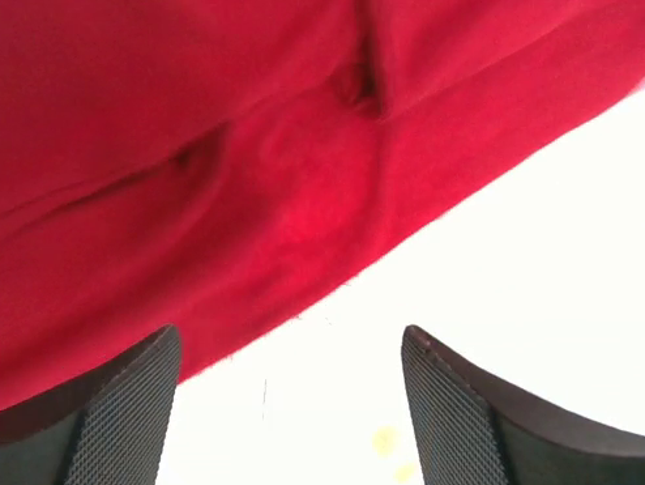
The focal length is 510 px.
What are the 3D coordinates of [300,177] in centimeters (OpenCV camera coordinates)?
(-1.0, -2.9, 23.4)

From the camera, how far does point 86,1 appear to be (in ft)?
0.564

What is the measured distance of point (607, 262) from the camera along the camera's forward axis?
37.2 cm

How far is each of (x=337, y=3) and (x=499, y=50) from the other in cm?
9.0

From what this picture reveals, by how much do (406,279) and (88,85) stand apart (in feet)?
0.616

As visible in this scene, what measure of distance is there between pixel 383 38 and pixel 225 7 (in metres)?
0.070

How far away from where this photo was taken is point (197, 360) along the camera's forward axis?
0.800ft

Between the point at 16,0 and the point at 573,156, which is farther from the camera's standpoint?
the point at 573,156

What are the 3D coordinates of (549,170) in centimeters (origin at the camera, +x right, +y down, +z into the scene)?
(13.4, -4.2, 31.4)

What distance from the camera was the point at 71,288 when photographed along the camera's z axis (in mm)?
201

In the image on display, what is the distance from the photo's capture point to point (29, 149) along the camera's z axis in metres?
0.179

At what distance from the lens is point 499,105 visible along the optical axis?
0.897 feet

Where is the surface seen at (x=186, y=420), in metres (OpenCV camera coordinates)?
(-0.070, 0.091, 0.255)

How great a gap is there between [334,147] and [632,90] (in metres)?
0.199

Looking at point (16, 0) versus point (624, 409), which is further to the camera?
point (624, 409)

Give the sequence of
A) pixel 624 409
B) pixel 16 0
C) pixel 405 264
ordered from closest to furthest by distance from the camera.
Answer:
pixel 16 0, pixel 405 264, pixel 624 409

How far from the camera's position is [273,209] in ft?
0.767

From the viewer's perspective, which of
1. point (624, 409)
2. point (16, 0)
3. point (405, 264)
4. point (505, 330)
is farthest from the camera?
point (624, 409)

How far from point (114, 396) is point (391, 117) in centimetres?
18.8

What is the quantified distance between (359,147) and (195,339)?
11.9cm

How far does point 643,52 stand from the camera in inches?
11.95

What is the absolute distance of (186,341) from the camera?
236mm

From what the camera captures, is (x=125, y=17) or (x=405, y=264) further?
(x=405, y=264)
